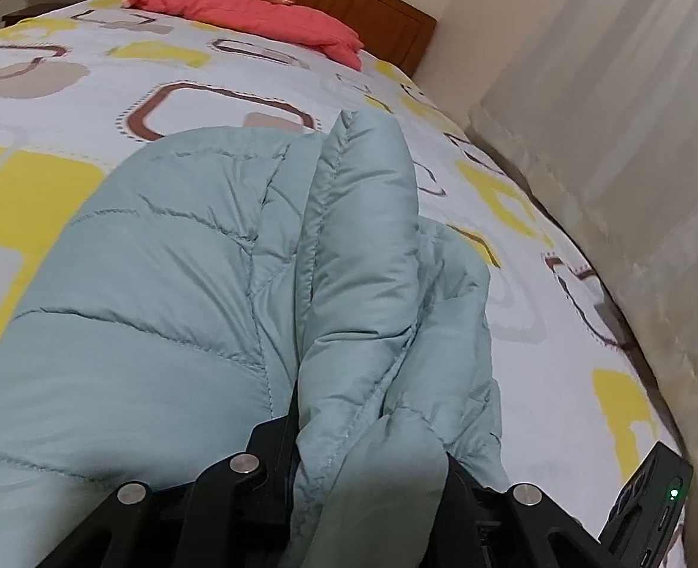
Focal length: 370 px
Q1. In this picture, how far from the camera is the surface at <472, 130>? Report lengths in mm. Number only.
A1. 1118

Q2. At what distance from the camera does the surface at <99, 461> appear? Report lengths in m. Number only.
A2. 0.090

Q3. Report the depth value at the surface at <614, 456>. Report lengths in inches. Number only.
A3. 12.5

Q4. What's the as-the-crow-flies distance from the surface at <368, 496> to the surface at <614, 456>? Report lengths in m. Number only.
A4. 0.435

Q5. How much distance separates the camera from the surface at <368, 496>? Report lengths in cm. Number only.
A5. 6.5

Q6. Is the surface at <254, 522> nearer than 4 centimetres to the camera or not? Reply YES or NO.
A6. NO.

